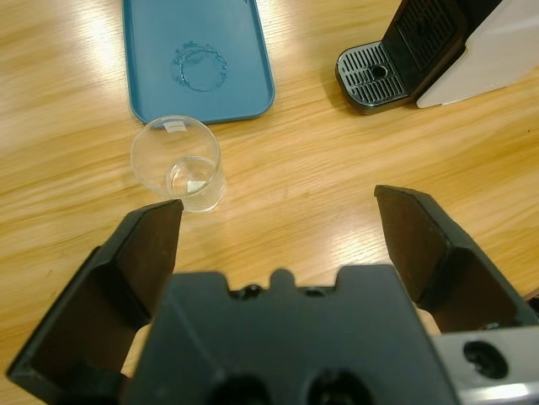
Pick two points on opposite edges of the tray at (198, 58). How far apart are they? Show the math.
Real size ≈ 17.2 cm
Opposite edges: (126, 61), (268, 61)
Size in the image = 268 - 126 = 142 px
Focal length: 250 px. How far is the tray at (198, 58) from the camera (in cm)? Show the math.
Distance from the camera = focal length × real size / size in the image = 250 × 17.2 / 142 = 30.3 cm
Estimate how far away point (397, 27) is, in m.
0.286
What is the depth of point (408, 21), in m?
0.270
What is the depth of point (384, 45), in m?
0.313
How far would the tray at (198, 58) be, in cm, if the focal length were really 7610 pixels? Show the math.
Distance from the camera = focal length × real size / size in the image = 7610 × 17.2 / 142 = 921.8 cm
